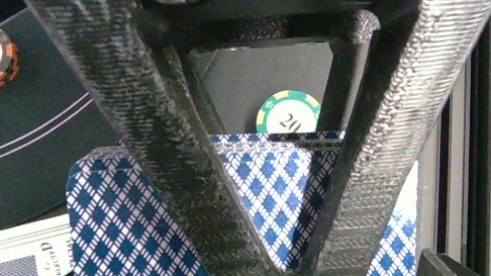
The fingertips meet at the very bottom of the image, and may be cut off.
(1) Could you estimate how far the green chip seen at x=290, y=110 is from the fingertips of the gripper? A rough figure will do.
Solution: 14 centimetres.
